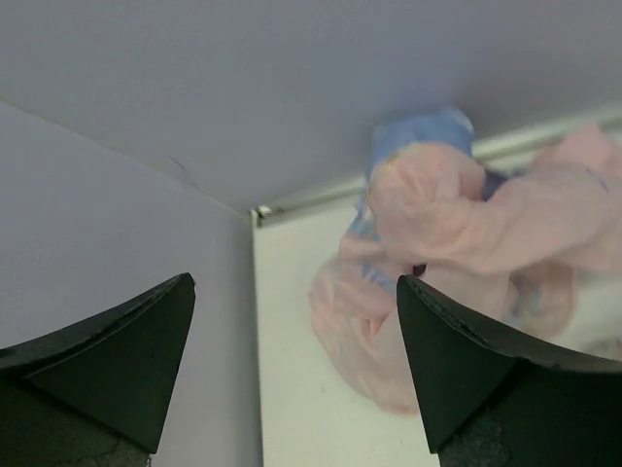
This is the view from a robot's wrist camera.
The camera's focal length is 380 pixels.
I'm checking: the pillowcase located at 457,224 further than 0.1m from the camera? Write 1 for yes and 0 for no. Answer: 1
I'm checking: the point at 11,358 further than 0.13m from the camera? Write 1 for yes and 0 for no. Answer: 0
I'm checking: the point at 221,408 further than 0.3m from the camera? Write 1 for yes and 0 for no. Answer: 1
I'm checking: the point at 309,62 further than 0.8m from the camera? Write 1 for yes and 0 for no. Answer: 0
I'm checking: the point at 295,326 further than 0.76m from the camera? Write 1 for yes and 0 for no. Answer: 0
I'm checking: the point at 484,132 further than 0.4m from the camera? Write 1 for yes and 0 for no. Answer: 1
